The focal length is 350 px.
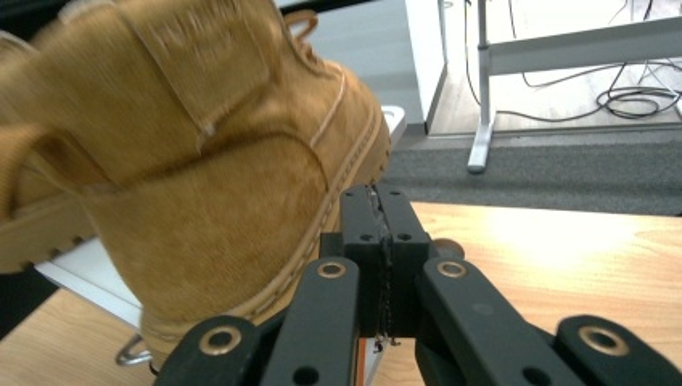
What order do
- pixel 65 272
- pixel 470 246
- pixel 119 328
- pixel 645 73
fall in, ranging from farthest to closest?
1. pixel 645 73
2. pixel 119 328
3. pixel 470 246
4. pixel 65 272

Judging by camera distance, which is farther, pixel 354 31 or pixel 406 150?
pixel 406 150

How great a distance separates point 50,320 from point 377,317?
603mm

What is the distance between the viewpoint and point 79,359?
42.0 centimetres

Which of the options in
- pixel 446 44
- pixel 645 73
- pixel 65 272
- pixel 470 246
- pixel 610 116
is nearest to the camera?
pixel 65 272

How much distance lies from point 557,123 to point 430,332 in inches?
70.56

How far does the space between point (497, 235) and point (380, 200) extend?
336 millimetres

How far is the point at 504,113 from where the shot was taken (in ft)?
5.667

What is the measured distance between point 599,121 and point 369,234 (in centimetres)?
181.3

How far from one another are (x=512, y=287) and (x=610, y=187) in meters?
1.165

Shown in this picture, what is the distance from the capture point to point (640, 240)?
0.343 m

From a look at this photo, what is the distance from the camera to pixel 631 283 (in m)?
0.313

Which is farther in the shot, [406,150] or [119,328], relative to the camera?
[406,150]

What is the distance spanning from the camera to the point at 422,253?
0.079 metres

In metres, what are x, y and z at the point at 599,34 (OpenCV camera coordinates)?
(0.972, -0.592, 1.302)

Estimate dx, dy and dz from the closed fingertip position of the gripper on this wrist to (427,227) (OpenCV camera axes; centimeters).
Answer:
(9.9, 3.7, 32.2)

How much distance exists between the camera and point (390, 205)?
99 millimetres

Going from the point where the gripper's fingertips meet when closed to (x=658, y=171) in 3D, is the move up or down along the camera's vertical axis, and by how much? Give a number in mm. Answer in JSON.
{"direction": "up", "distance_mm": 79}

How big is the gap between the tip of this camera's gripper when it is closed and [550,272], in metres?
0.312

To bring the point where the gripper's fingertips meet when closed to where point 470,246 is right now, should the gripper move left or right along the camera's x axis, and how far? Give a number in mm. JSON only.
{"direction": "right", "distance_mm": 138}

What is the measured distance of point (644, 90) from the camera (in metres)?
1.551

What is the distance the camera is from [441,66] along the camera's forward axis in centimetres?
206.6

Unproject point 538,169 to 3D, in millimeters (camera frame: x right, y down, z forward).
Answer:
(776, -89, 1365)

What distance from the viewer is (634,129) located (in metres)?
1.390

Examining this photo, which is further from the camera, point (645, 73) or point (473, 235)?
point (645, 73)

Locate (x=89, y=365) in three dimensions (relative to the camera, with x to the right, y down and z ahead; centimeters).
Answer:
(-29.5, 20.4, 40.7)

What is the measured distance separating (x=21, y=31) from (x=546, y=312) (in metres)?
1.395
